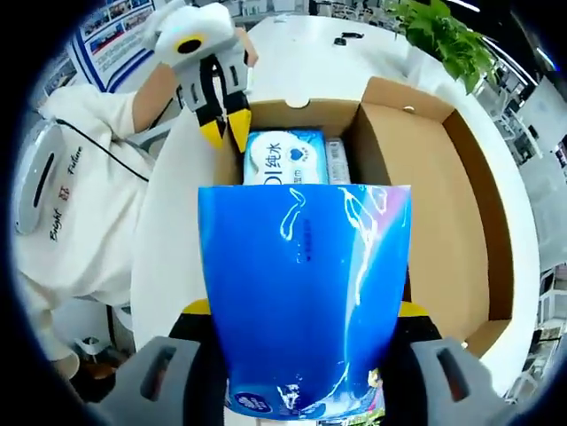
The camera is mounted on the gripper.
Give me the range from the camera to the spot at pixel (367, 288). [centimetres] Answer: 6.3 centimeters
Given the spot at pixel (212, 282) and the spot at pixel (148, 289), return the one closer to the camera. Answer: the spot at pixel (212, 282)
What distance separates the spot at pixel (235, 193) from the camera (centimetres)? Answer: 6.7 centimeters
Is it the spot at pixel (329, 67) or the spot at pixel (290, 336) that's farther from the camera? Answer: the spot at pixel (329, 67)
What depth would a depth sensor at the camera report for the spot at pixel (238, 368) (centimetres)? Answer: 6.0 centimeters
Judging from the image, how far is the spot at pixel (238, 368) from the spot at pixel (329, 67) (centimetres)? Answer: 56.5 centimeters
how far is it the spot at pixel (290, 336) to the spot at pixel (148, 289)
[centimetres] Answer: 25.8 centimeters
